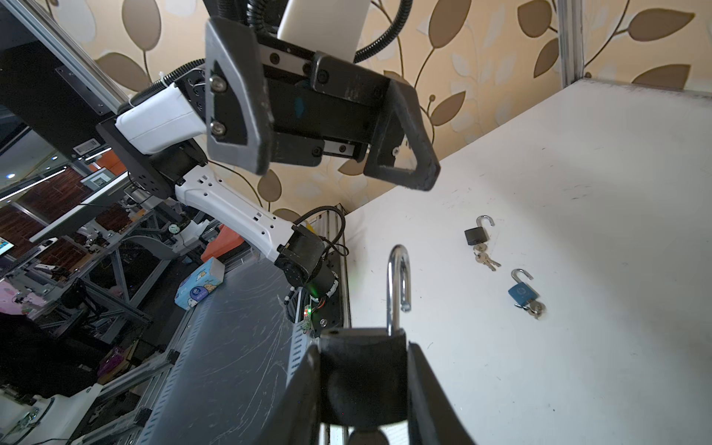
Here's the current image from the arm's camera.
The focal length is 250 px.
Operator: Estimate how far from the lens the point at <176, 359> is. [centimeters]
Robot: 64.1 cm.
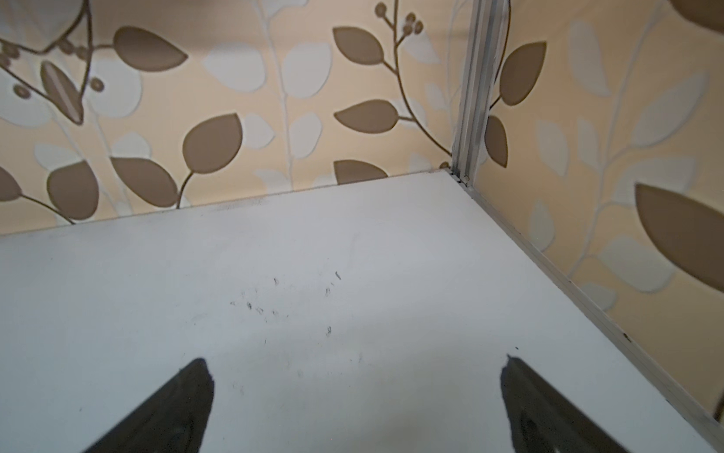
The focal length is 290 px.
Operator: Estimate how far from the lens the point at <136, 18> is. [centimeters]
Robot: 35.3 cm.
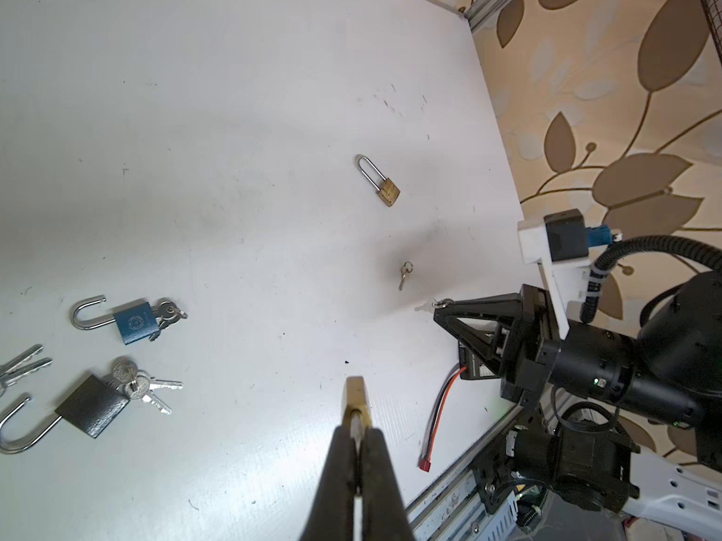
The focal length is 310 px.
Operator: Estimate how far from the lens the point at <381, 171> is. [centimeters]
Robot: 44.1 cm.
